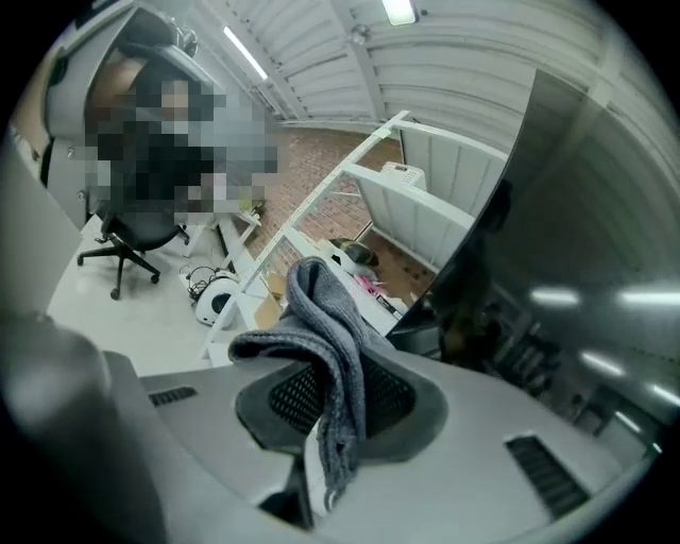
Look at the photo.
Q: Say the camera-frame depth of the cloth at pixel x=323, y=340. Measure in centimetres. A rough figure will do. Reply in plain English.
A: The camera sees the cloth at pixel x=323, y=340 at a depth of 9 cm.
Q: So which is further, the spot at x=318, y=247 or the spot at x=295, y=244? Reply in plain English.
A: In this photo, of the spot at x=318, y=247 and the spot at x=295, y=244, the more distant one is the spot at x=318, y=247.
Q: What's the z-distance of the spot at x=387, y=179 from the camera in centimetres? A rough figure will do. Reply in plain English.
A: Along the camera's viewing axis, the spot at x=387, y=179 is 59 cm out.
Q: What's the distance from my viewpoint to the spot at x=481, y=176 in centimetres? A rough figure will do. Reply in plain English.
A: The depth of the spot at x=481, y=176 is 60 cm.
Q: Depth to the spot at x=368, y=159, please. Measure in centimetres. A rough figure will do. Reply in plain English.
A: From the viewpoint of this photo, the spot at x=368, y=159 is 157 cm away.
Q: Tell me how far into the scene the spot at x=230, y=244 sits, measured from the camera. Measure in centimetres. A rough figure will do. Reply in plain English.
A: From the look of it, the spot at x=230, y=244 is 195 cm from the camera.
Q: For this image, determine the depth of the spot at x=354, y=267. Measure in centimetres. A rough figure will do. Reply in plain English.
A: The estimated depth of the spot at x=354, y=267 from the camera is 88 cm.
